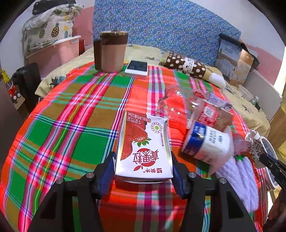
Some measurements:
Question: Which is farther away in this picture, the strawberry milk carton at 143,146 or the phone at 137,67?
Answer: The phone lies farther out.

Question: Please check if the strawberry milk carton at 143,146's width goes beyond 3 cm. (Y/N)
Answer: Y.

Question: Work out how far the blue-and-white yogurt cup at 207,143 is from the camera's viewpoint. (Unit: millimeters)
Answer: The camera is 118 mm from the blue-and-white yogurt cup at 207,143.

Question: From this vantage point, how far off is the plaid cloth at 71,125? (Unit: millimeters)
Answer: The camera is 156 mm from the plaid cloth at 71,125.

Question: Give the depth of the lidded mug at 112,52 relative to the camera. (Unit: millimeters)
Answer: 252 mm or so.

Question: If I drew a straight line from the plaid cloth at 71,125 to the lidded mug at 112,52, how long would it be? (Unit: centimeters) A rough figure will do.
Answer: Around 23 cm.

